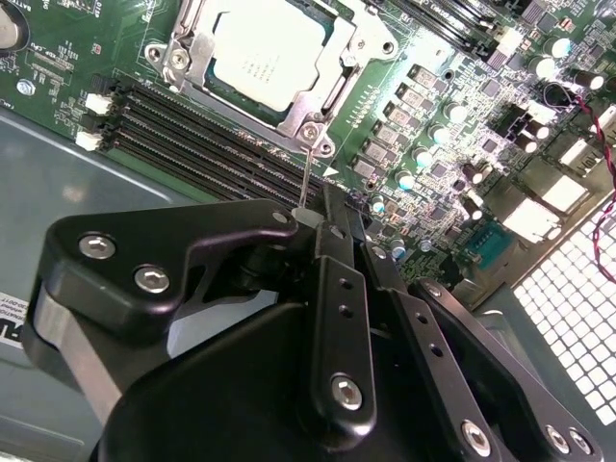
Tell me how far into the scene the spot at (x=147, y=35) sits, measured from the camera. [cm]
17.5 cm
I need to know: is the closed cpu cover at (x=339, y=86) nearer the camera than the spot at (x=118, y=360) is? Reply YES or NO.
NO
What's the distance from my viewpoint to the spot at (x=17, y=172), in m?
0.204 m
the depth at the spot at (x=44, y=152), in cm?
19.7 cm
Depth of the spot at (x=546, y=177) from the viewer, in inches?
7.3 in
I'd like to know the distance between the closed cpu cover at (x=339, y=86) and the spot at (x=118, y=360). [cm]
15.4 cm
